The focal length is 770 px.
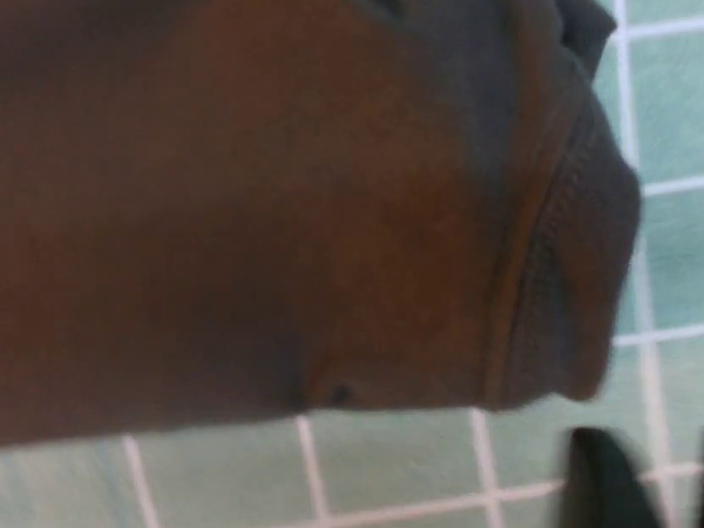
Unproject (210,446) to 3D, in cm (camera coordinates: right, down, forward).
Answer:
(-3.9, 5.0, 21.2)

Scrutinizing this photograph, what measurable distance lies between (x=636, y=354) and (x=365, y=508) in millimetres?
85

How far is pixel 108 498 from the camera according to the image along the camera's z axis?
8.49 inches

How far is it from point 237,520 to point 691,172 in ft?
0.504

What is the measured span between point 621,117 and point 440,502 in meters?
0.114

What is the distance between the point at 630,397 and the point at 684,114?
0.246 feet

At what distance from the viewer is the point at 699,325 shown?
200 millimetres

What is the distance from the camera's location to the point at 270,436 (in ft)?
0.693

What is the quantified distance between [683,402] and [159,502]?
14.6cm

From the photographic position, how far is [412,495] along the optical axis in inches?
8.38

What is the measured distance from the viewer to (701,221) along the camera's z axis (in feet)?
0.639

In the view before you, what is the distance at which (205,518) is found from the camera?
21.6 cm

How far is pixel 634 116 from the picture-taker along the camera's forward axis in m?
0.190

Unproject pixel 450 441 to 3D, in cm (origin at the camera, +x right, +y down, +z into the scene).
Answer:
(2.7, 4.9, 21.0)

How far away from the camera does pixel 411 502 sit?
0.213 meters

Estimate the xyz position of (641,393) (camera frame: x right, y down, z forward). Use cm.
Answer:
(7.8, 3.5, 20.4)

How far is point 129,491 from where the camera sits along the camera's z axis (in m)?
0.215

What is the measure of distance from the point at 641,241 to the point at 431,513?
94 mm
